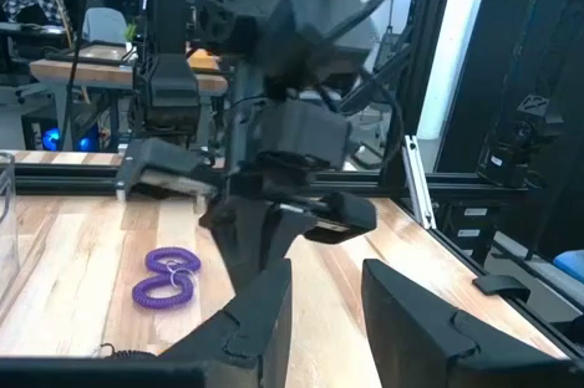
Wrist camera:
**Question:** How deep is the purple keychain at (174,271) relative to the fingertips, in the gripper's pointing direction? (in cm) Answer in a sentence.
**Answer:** In the gripper's forward direction, the gap from the tips to the purple keychain at (174,271) measures 26.6 centimetres.

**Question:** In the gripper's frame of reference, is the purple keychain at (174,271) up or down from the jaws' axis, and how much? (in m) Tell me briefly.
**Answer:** The gripper should go 0.144 metres down.

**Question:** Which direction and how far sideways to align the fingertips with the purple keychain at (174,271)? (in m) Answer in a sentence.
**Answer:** In the left-right direction, the purple keychain at (174,271) is displaced from the claw by 0.131 metres left.

